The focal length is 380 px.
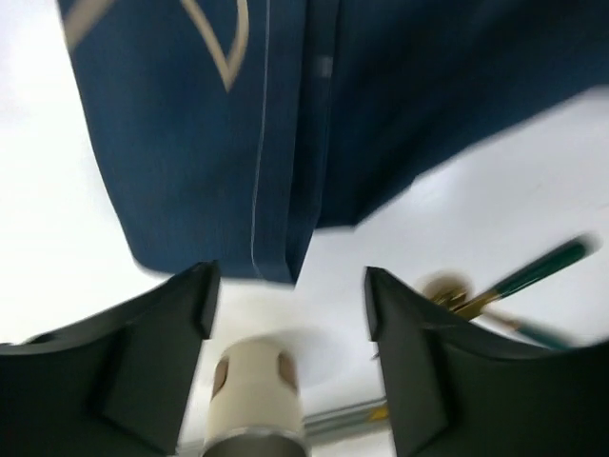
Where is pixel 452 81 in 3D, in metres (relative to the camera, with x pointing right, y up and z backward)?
(0.083, 0.084, -0.208)

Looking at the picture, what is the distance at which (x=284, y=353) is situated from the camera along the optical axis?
0.31 meters

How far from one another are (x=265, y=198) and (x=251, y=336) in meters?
0.16

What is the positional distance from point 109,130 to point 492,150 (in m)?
0.22

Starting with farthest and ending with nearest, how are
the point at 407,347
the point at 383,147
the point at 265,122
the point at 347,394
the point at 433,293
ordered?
the point at 347,394, the point at 433,293, the point at 383,147, the point at 265,122, the point at 407,347

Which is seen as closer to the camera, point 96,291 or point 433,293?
point 96,291

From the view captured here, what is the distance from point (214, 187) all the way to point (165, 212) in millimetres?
31

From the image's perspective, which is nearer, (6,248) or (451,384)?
(451,384)

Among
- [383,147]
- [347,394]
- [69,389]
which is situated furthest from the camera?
[347,394]

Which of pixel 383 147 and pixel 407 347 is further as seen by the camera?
pixel 383 147

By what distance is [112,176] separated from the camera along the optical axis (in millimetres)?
188

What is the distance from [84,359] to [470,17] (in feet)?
0.74

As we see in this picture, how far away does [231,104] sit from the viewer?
0.586ft

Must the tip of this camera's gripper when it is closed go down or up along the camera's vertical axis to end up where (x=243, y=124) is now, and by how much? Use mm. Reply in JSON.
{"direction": "up", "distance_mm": 70}

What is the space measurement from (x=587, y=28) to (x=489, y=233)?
134 mm

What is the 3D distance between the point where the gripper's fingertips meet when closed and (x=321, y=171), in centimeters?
7.7

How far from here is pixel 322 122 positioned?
0.19 meters

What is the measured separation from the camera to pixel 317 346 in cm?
32.0

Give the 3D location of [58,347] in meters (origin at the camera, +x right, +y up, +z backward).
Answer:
(-0.045, -0.021, -0.067)

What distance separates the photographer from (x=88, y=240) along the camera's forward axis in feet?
0.81

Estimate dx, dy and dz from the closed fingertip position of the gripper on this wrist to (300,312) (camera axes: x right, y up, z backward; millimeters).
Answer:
(3, -47, -148)

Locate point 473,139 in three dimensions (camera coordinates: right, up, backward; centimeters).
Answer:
(9.4, 5.2, -20.8)

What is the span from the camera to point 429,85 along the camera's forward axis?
0.21 m

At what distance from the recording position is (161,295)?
0.11 meters

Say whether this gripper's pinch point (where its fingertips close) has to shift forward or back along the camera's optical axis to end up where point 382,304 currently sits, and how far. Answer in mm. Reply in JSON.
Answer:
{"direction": "back", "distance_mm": 20}

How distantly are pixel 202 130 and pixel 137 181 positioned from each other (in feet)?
0.14

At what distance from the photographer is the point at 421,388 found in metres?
0.09
